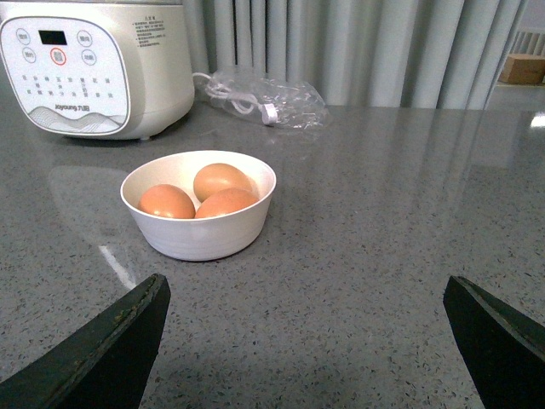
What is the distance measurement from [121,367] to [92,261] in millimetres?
204

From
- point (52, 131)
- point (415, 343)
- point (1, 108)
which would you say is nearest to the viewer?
point (415, 343)

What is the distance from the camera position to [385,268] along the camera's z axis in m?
0.252

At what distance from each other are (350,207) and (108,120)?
306mm

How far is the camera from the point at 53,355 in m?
0.066

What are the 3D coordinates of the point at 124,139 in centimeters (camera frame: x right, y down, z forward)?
(-20.6, -9.6, 46.8)

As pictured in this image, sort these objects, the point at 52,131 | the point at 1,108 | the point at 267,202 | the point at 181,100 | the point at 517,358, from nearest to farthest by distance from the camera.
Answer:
the point at 517,358, the point at 267,202, the point at 52,131, the point at 181,100, the point at 1,108

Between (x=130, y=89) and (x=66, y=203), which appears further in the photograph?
(x=130, y=89)

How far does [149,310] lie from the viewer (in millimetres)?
87

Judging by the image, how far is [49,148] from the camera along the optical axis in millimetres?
437

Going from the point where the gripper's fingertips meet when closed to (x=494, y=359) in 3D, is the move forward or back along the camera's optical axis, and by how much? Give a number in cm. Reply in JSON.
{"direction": "back", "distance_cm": 2.0}

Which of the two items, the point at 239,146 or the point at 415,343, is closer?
the point at 415,343

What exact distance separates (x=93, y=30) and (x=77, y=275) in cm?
27.3

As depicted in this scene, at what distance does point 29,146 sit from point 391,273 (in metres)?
0.469

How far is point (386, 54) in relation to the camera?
24.64 inches

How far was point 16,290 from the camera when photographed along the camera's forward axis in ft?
0.742

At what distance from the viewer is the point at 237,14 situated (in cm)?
59.1

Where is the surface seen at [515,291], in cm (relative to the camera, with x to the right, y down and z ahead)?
(16.9, 5.8, 23.4)

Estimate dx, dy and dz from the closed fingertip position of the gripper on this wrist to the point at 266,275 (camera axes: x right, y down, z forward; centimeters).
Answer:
(-1.3, 2.5, 14.2)

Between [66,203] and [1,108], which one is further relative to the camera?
[1,108]

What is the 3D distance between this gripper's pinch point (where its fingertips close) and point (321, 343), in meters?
0.112

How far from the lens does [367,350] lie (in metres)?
0.192

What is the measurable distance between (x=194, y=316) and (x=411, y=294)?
145mm

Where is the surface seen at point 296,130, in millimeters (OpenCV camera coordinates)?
(36, -119, 517)

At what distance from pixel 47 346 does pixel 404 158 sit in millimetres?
411

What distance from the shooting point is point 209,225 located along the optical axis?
0.222 m

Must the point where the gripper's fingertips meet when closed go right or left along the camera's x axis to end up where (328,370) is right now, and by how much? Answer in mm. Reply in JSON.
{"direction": "right", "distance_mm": 22}
